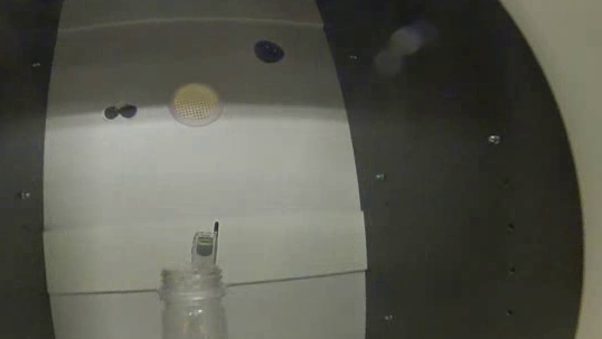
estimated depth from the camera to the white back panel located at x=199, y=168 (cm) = 37.1
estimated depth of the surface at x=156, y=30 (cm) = 41.2
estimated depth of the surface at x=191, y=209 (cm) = 35.3
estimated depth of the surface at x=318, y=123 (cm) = 43.7
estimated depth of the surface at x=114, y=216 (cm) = 32.3
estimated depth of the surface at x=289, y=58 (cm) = 46.0
